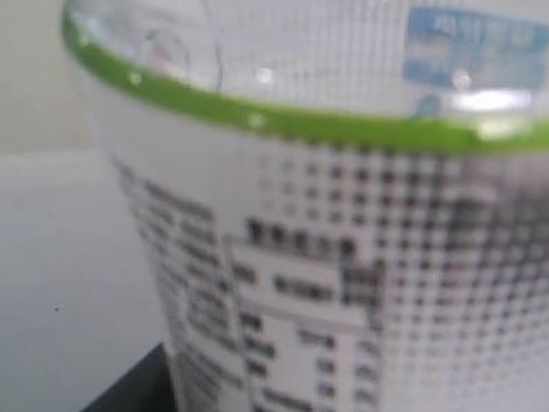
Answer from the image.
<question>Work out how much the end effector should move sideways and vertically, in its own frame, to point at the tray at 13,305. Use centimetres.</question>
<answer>Shift 12.2 centimetres left and 4.8 centimetres down.</answer>
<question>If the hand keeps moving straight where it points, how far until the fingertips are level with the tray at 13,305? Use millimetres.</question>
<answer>114 millimetres in the pointing direction.</answer>
